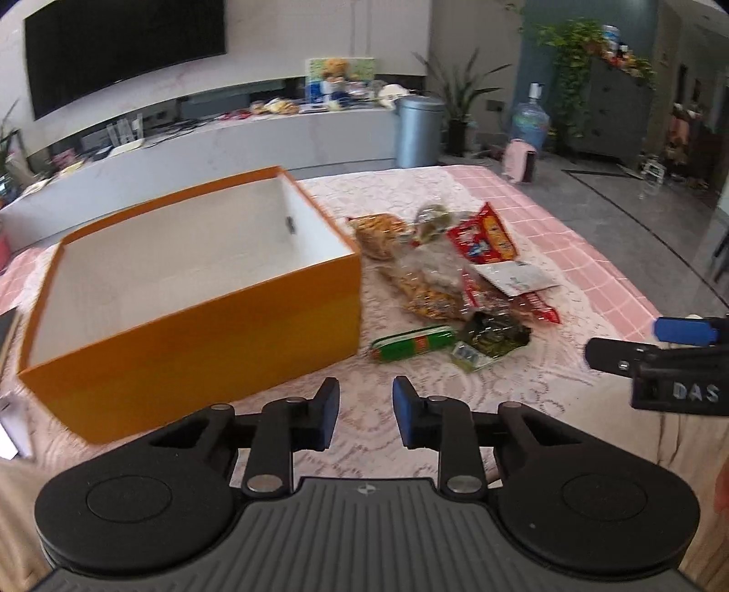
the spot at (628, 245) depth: 1.34 m
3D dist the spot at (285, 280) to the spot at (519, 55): 2.65 m
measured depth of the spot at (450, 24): 1.56 m
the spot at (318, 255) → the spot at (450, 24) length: 2.19 m
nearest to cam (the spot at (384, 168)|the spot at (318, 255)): The spot at (318, 255)
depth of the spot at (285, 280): 0.23 m
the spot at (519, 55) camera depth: 1.79 m
